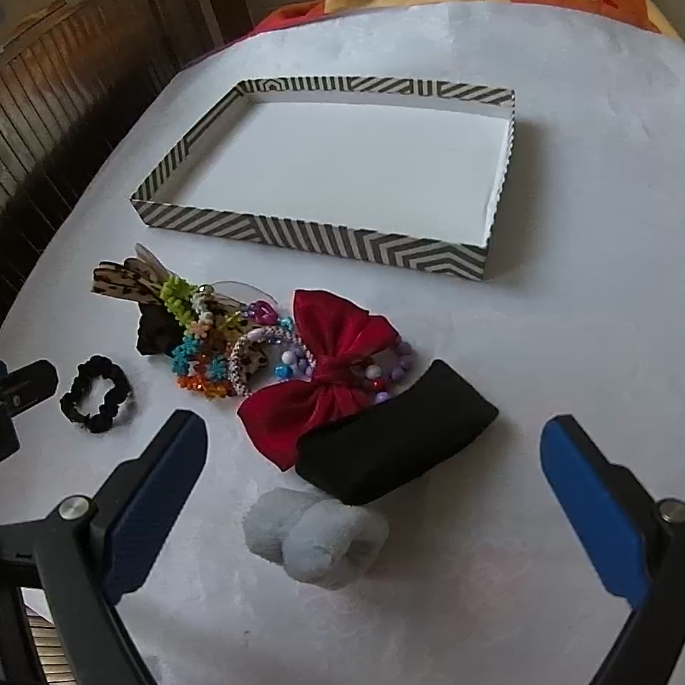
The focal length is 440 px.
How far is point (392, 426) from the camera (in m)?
0.210
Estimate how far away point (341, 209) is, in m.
0.369
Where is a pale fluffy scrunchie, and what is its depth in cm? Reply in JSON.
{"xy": [326, 543], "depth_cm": 15.0}
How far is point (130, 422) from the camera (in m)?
0.274
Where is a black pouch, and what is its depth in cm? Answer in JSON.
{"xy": [362, 456], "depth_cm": 19.2}
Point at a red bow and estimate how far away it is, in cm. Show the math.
Pixel: (335, 330)
Endpoints: (275, 463), (353, 304)
Size in pixels = sqrt((353 - 275)^2 + (463 - 304)^2) = 177 px
Real size ≈ 10.7 cm
Depth = focal length * real size / size in pixels = 440 * 10.7 / 177 = 26.6 cm
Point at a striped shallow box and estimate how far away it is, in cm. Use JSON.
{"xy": [371, 246], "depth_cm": 31.3}
